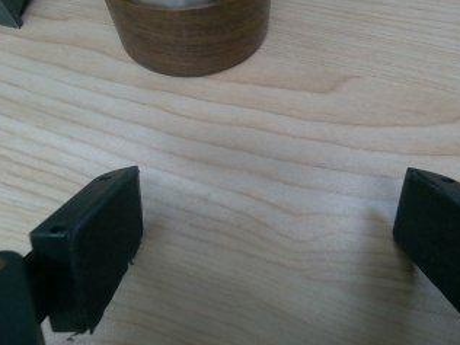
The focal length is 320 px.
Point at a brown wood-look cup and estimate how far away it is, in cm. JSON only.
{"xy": [188, 41], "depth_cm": 11.7}
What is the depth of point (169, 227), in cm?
10.3
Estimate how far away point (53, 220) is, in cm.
6.1
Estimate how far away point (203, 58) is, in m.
0.125
